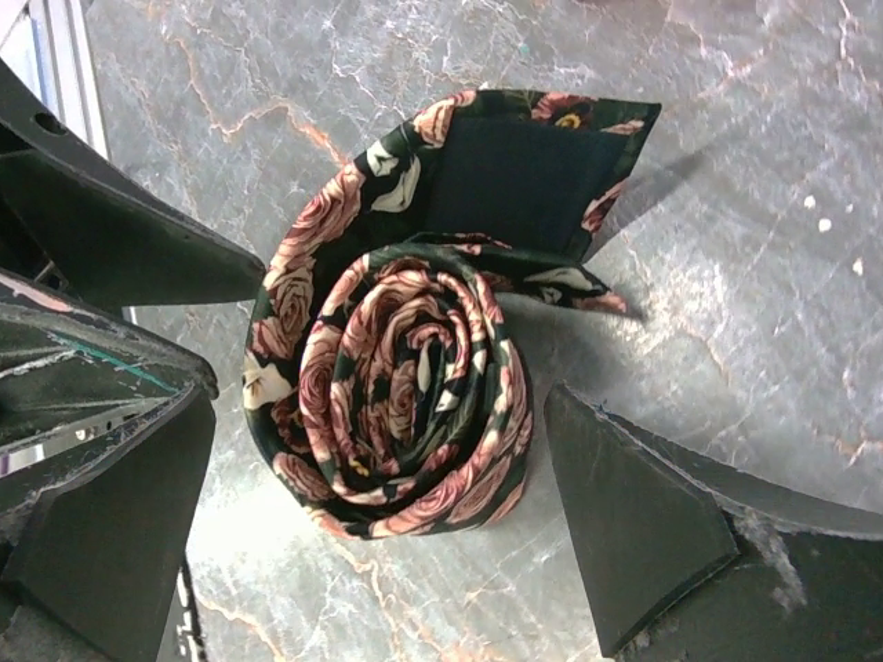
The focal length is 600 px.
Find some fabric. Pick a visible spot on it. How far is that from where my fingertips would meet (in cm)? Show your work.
Where the fingertips would meet: pixel (376, 400), depth ≈ 15.0 cm
Fabric: pixel (388, 410), depth ≈ 16.4 cm
Ahead = object depth - fingertip depth = 16.4 - 15.0 = 1.4 cm
Right of the fingertips ≈ 0.3 cm
Down from the fingertips ≈ 0.4 cm
Distance = √(ahead² + right² + down²) = √(1.4² + 0.3² + 0.4²) = 1.5 cm
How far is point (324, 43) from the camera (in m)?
0.278
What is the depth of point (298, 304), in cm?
16.6
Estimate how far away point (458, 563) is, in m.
0.206
